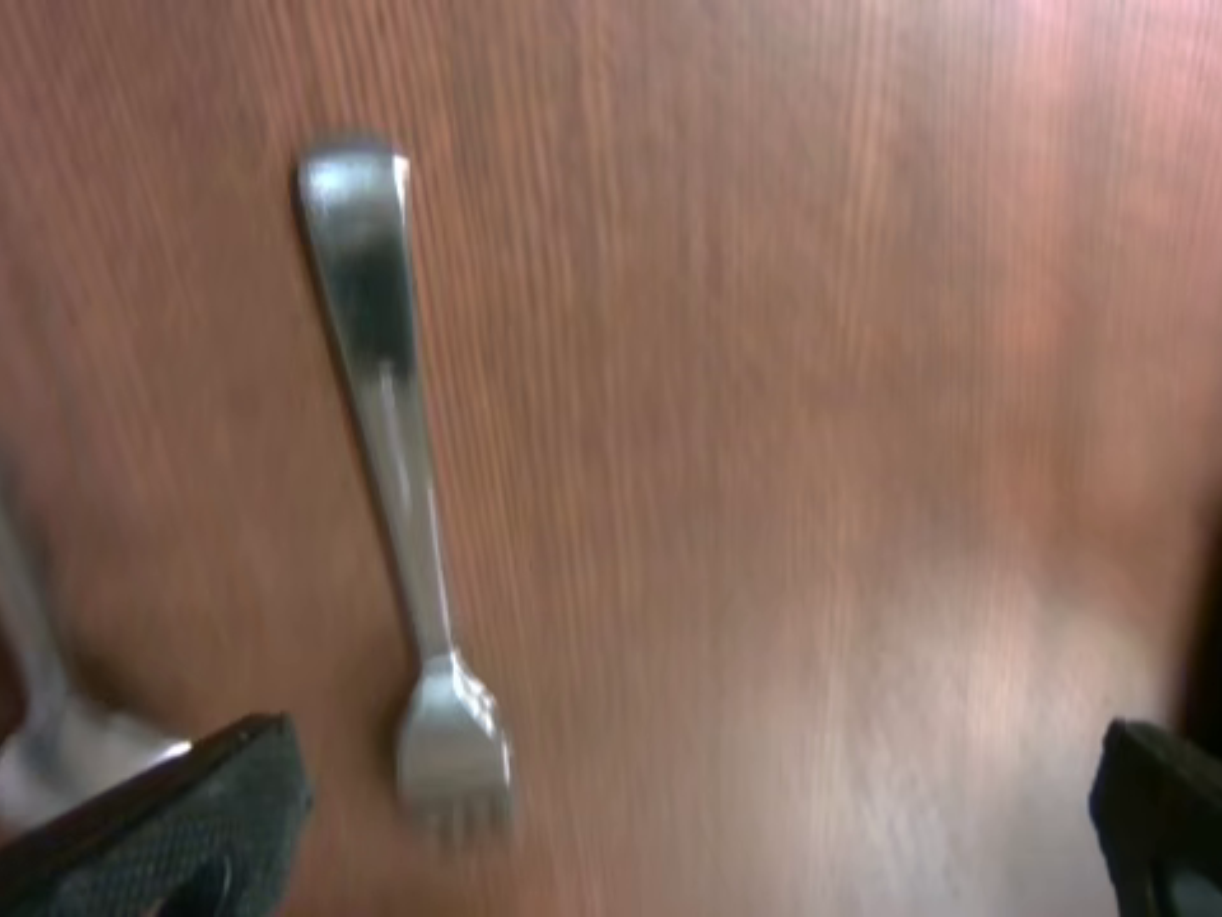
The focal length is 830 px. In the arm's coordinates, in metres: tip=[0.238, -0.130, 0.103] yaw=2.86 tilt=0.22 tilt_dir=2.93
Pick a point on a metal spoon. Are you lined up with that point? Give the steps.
Metal spoon: pixel (77, 747)
Where the gripper would land: (589, 424)
Error right in the picture ≈ -0.126 m
Error up in the picture ≈ -0.072 m
Picture right, in the arm's axes = (cos(yaw), sin(yaw)) = (cos(2.86), sin(2.86)) = (-0.961, 0.278)
Picture up, in the arm's axes = (-sin(yaw), cos(yaw)) = (-0.278, -0.961)
Move = error right · picture right + error up · picture up = -0.126 · (-0.961, 0.278) + (-0.072) · (-0.278, -0.961) = (0.141, 0.034) m
Target = tip + move = (0.238, -0.130) + (0.141, 0.034) = (0.379, -0.096) m
Distance to move = √(0.141² + 0.034²) = 0.145 m
Lined up (within 0.02 m)? 0.145 ≥ 0.02, so no
